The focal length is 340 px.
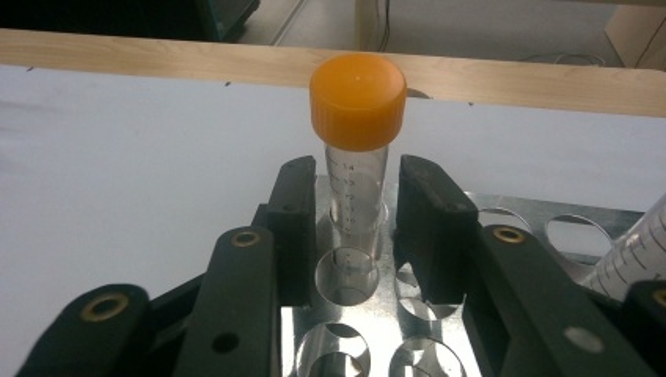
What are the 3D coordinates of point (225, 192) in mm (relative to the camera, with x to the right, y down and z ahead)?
(-68, 3, 217)

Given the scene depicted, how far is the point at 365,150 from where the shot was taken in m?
0.068

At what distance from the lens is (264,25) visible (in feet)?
5.913

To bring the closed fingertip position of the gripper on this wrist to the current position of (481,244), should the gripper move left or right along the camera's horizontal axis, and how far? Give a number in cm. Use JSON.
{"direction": "right", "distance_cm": 2.3}

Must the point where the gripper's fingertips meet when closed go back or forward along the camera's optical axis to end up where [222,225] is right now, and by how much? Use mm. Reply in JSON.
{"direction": "forward", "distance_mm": 89}

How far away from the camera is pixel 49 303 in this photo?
0.174 metres

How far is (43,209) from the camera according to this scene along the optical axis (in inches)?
8.42

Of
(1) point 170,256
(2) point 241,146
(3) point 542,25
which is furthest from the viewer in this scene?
(3) point 542,25

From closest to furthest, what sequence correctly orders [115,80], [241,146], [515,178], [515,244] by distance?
[515,244], [515,178], [241,146], [115,80]

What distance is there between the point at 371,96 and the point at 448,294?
0.049 m

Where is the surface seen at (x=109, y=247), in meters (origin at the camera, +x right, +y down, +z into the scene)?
(-0.128, 0.034, 0.195)

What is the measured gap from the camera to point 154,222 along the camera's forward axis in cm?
20.5

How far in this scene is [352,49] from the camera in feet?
5.344

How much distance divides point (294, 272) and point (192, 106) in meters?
0.238

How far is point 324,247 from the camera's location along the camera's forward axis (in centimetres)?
9.3

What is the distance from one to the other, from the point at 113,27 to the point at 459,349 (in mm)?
1443

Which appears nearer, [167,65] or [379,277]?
[379,277]

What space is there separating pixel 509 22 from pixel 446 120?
1888 mm

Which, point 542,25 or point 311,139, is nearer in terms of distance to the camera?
point 311,139

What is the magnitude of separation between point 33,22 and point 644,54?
6.824 ft

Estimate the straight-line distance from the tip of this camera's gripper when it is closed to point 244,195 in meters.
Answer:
0.121

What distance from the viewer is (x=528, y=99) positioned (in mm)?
297

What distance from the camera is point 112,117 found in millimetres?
271

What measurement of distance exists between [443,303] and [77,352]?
0.230 feet

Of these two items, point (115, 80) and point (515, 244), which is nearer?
point (515, 244)

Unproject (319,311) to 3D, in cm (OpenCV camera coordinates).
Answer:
(-0.3, 3.0, 8.2)

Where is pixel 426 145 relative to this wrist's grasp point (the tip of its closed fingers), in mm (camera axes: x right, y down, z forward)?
(56, -36, 125)
